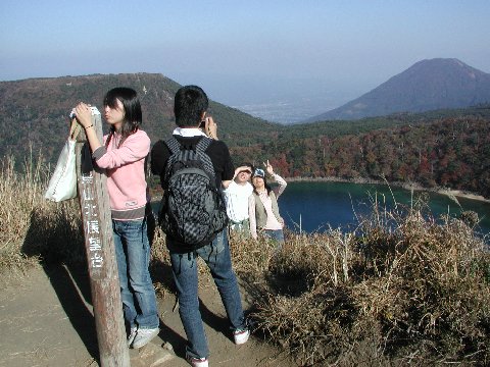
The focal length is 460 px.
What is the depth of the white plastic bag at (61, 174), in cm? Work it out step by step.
Edges: (75, 139), (52, 201)
Actual span: about 32.9 cm
Span in pixels = sqrt((75 - 52)^2 + (201 - 139)^2) = 66 px
Distance = focal length * actual span / span in pixels = 460 * 32.9 / 66 = 229.3 cm
